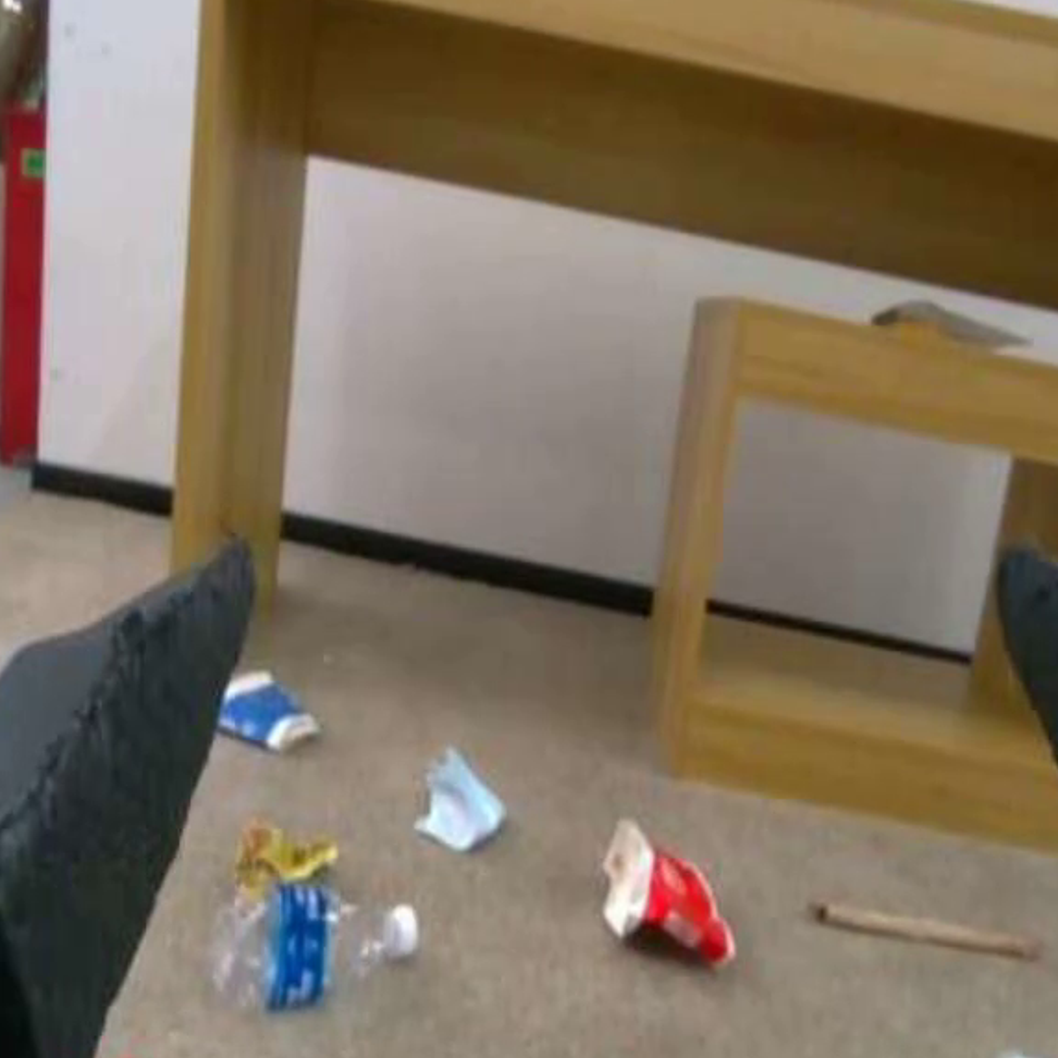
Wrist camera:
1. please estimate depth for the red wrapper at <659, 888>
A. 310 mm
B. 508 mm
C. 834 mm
C
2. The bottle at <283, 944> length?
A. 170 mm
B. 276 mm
A
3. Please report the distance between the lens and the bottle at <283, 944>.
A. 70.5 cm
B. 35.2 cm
A
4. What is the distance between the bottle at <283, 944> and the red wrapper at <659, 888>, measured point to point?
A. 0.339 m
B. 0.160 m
A
